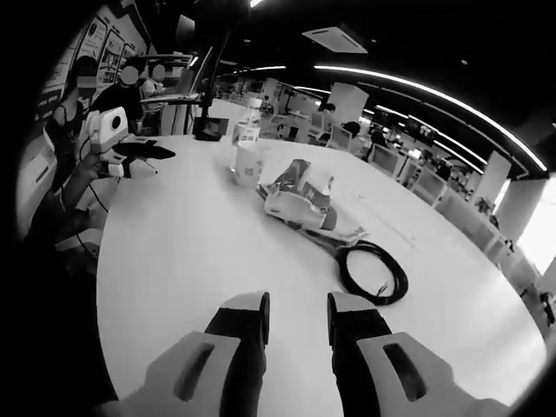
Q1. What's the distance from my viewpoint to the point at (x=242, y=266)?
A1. approximately 22.0 cm

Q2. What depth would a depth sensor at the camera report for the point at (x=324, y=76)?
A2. approximately 412.4 cm

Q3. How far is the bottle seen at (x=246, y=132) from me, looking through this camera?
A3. approximately 37.3 cm

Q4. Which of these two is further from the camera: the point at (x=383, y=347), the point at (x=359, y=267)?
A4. the point at (x=359, y=267)

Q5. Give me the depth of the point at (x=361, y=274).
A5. approximately 26.4 cm

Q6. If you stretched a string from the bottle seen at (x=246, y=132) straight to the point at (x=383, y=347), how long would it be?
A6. approximately 41.7 cm

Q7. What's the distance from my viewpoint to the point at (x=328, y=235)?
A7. approximately 28.9 cm

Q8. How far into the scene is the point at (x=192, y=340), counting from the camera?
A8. approximately 5.5 cm

